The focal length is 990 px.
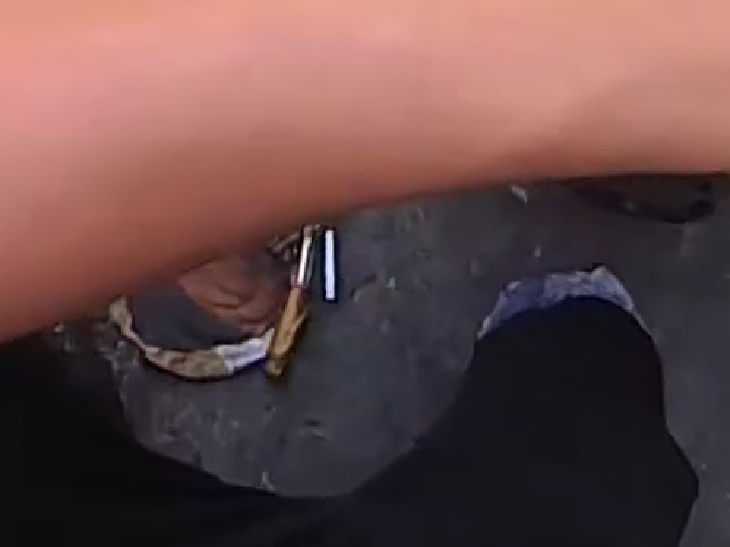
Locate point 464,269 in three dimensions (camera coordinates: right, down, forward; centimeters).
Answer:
(9.4, -0.3, 93.6)

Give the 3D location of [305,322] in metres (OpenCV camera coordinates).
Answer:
(-0.053, 0.044, 0.880)

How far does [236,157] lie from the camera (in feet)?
0.661

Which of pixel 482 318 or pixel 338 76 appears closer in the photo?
pixel 338 76

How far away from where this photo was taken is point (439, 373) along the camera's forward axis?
921 mm

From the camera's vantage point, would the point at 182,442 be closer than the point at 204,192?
No

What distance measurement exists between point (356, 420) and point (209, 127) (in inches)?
28.31

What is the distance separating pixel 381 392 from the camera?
2.979 ft

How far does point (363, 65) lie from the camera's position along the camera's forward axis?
0.663 ft

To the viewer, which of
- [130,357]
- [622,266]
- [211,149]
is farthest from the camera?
[622,266]

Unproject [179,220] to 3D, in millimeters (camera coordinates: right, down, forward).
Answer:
(-38, -11, 204)

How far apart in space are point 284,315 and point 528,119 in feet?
2.237

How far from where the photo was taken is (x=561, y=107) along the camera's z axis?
0.205 meters

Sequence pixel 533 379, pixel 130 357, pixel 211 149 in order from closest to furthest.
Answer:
pixel 211 149 < pixel 533 379 < pixel 130 357

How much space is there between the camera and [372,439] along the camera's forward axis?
0.902m

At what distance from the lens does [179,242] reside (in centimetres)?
20.6

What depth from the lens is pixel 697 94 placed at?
0.673ft

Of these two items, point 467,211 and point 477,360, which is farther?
point 467,211

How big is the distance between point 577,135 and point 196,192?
3.15 inches

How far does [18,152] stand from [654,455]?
2.090 feet

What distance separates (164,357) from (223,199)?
673 mm

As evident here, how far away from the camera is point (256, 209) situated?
207 mm

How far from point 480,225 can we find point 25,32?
0.761 metres
